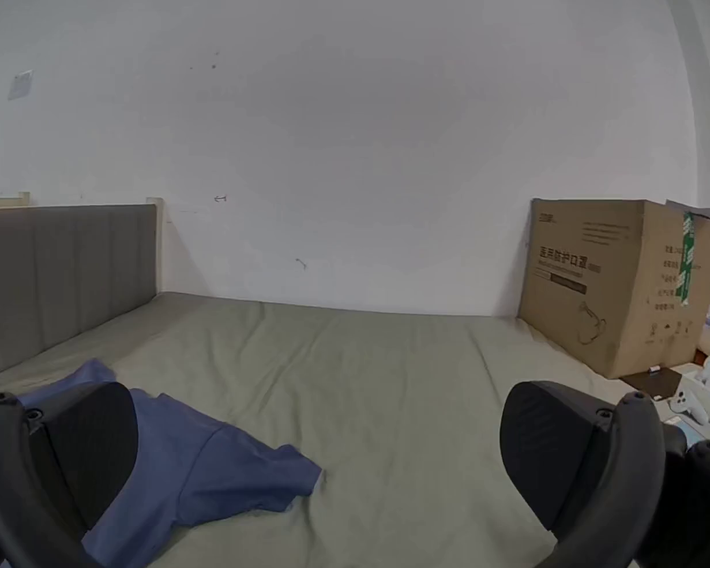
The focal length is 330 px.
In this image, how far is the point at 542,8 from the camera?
1.02m

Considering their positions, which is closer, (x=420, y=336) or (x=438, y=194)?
(x=420, y=336)

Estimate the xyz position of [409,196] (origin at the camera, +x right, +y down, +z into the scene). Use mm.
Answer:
(213, -326, 1210)

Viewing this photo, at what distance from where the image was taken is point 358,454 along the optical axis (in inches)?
19.91

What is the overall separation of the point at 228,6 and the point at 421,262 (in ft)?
4.46

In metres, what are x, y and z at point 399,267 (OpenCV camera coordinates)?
(0.173, -0.060, 1.270)

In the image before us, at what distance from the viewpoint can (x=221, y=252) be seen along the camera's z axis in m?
1.22

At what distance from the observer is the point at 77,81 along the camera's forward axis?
3.123 feet

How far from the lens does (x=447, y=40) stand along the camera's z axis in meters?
1.06

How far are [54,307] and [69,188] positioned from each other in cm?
90.6

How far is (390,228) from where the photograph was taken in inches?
48.56

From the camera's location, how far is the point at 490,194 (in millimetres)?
1224

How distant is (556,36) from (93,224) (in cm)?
202.0

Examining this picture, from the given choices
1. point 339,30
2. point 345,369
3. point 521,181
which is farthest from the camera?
point 521,181

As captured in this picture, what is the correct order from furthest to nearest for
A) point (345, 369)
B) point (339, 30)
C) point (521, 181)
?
point (521, 181) → point (339, 30) → point (345, 369)

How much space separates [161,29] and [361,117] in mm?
997

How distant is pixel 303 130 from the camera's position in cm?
112.7

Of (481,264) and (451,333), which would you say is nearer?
(451,333)

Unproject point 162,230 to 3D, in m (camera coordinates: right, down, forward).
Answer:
(-0.784, -0.198, 1.176)

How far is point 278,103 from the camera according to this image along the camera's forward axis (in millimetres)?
1093

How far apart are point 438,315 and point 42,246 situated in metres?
1.33

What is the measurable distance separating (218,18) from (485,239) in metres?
1.46

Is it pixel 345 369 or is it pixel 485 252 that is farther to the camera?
pixel 485 252
